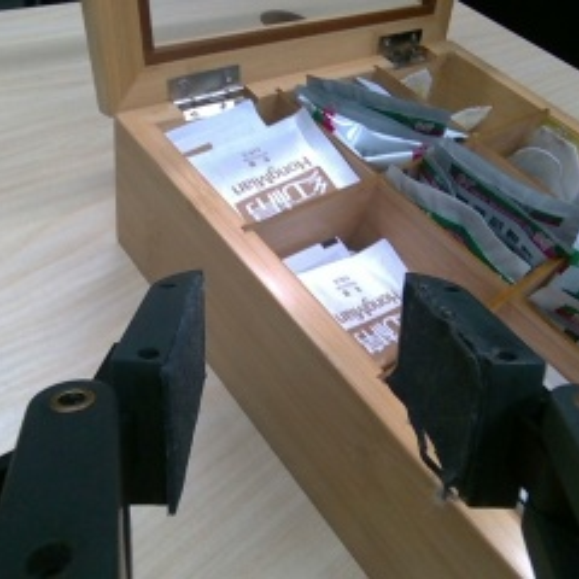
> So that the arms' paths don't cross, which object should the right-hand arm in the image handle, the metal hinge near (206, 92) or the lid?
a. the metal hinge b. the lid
b
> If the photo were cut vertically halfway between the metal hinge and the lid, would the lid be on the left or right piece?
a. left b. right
b
